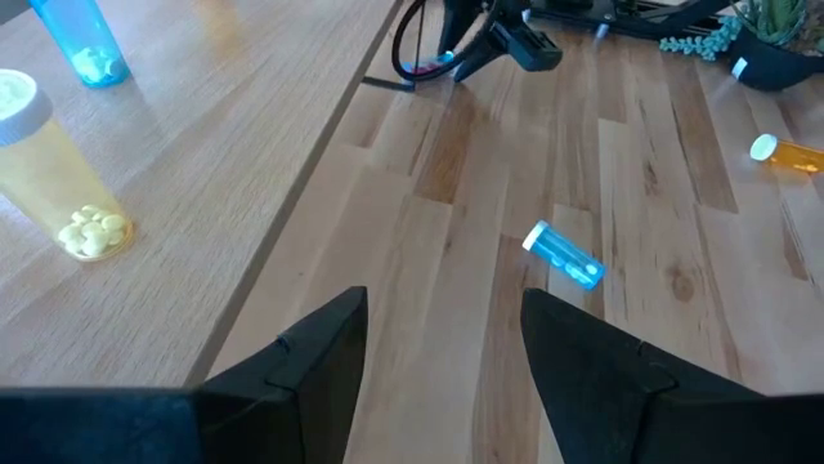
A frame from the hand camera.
Question: If a printer prints this photo starting from its top edge, which of the light blue bottle seen at <84, 39> or the pale yellow bottle seen at <49, 182> gets printed first?
Answer: The light blue bottle

Question: Zoomed in at the top of this image and scrolling down, which of the white cap seen at <23, 101> or the pale yellow bottle seen at <49, 182> comes into view first?
Answer: The white cap

Question: On a round trip from its current spot to the white cap seen at <23, 101> and back, does the gripper's return leg head left in the camera view?
Answer: No

Question: Would the light blue bottle seen at <84, 39> need a longer hook than the white cap seen at <23, 101> to pull it in to the camera?
Answer: Yes

